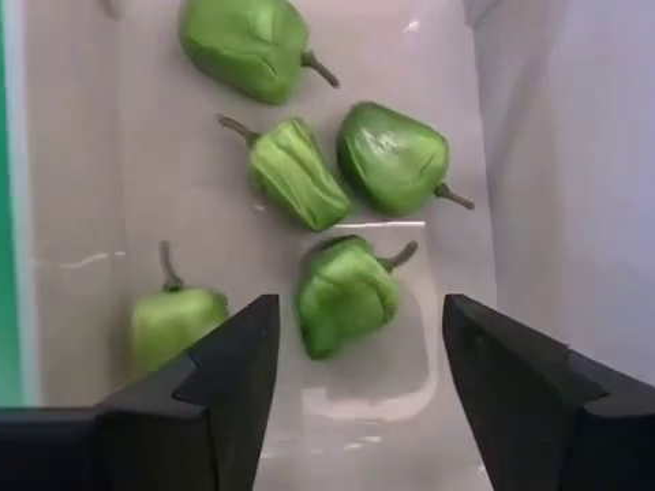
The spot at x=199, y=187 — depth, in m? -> 0.15 meters.
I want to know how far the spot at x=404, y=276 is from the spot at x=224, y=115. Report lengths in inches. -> 3 inches.
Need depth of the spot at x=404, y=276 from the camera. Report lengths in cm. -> 16 centimeters.
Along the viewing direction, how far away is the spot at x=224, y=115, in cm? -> 15 centimeters.
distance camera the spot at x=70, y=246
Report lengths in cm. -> 10 centimeters.
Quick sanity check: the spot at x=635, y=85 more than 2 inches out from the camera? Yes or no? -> Yes.
